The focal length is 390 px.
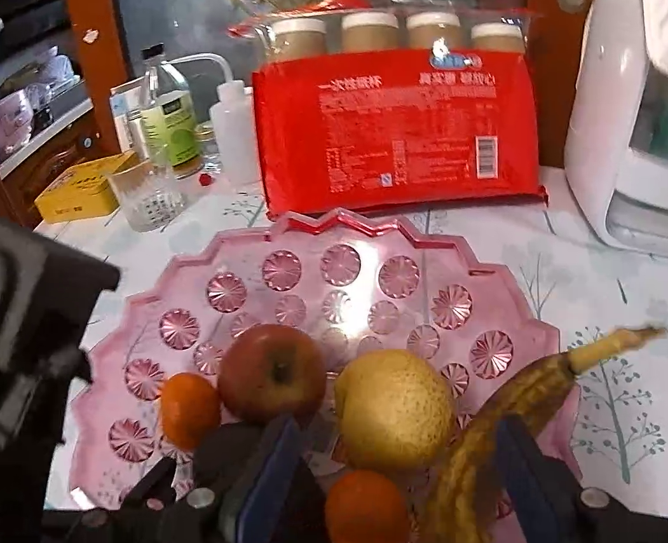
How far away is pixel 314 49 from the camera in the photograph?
32.2cm

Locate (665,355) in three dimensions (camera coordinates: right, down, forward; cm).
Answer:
(26.8, 6.2, 22.5)

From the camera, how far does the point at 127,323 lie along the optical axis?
0.758 feet

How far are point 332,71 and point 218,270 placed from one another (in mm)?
199

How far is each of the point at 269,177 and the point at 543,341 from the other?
11.25 inches

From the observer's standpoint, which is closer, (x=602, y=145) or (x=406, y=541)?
(x=406, y=541)

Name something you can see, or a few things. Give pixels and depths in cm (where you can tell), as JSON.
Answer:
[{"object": "yellow pear", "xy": [395, 409], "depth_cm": 16.5}, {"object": "red packet", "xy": [402, 136], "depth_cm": 34.0}, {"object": "red apple", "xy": [272, 371], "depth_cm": 20.4}, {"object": "browned banana", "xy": [471, 492]}, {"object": "pink scalloped plastic tray", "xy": [243, 257], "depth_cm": 27.9}]

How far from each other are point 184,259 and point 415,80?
24.8cm

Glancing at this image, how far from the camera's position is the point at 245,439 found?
6.76 inches

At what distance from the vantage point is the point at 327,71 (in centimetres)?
31.8

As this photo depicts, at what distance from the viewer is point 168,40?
50.0cm

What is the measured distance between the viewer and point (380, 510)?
140 mm

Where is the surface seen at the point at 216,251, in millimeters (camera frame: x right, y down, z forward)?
(-86, -16, 274)

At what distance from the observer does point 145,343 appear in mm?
234

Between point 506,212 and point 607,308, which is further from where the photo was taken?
point 506,212

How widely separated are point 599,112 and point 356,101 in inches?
9.10

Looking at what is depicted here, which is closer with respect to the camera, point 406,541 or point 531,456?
point 531,456

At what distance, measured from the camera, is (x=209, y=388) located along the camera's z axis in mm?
202
